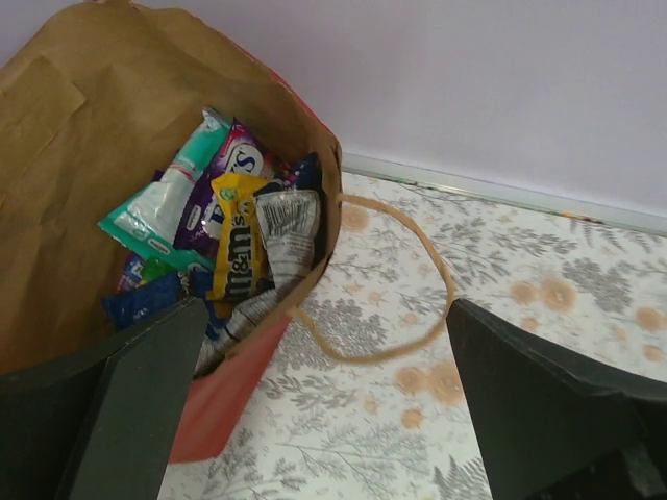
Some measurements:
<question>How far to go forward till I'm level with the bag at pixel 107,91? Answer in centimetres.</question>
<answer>About 24.0 centimetres.</answer>
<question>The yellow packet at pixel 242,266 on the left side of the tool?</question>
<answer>Yes</answer>
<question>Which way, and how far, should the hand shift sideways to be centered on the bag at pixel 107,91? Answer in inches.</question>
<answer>For the bag at pixel 107,91: 7.3 inches to the left.</answer>
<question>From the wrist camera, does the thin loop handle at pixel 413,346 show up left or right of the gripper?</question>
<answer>It's right for the thin loop handle at pixel 413,346.</answer>
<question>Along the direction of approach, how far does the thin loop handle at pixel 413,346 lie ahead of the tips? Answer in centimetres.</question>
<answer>The thin loop handle at pixel 413,346 is 12.8 centimetres ahead.</answer>
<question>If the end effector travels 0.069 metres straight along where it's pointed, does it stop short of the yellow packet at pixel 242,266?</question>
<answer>Yes</answer>
